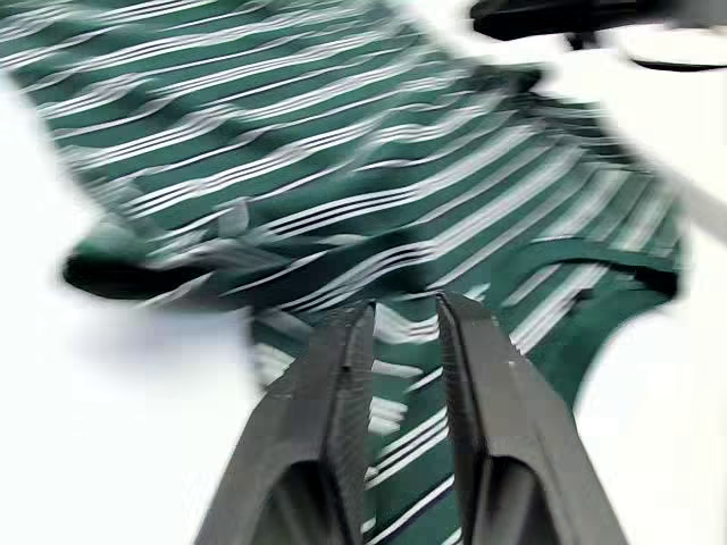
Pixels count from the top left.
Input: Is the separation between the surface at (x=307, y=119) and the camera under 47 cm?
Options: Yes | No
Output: Yes
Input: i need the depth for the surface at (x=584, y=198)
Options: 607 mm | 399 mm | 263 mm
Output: 263 mm
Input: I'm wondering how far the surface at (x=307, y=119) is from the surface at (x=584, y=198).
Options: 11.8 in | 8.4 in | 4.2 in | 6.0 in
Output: 8.4 in
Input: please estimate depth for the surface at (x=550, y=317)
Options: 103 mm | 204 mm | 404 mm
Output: 204 mm
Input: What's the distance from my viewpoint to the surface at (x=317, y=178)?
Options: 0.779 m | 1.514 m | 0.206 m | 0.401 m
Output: 0.206 m
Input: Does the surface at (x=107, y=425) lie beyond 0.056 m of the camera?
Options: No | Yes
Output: Yes
